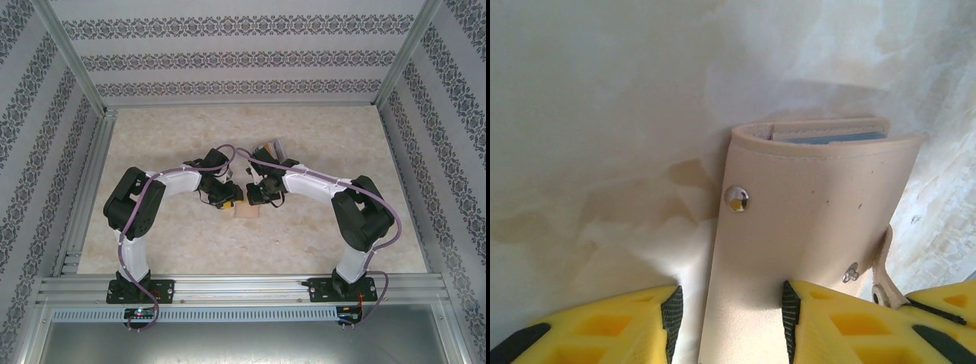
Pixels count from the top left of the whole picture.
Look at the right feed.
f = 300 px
* **hand-cam up/down offset from the gripper's centerline to the tan card holder at (809, 219):** Up: 29 millimeters
* **sideways move to the tan card holder at (809, 219):** Right: 21 millimeters
